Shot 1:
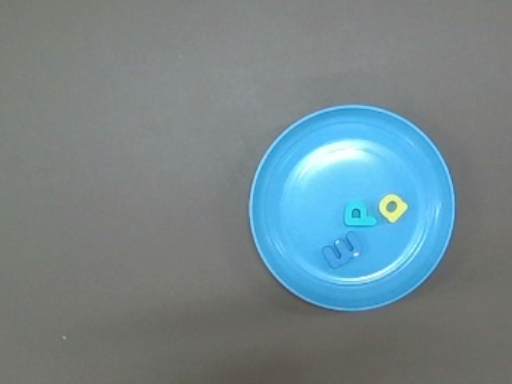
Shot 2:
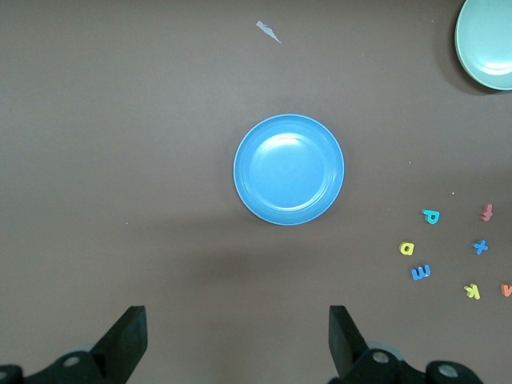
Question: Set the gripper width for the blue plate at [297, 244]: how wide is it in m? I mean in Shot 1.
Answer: Around 0.196 metres

